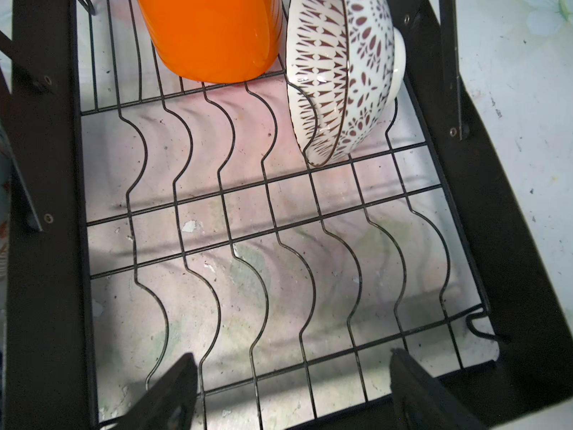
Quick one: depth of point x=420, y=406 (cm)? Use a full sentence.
Seen from the camera, point x=420, y=406 lies at a depth of 6.9 cm.
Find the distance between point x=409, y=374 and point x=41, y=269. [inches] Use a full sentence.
The direct distance between point x=409, y=374 and point x=41, y=269 works out to 7.7 in.
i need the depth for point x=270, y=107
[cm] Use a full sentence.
Along the camera's viewing axis, point x=270, y=107 is 21.0 cm out.
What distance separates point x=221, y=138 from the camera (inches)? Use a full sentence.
Point x=221, y=138 lies at roughly 8.3 in from the camera.
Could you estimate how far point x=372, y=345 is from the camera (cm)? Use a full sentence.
From where the picture was taken, point x=372, y=345 is about 18.1 cm away.
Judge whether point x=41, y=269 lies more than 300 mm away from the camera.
No
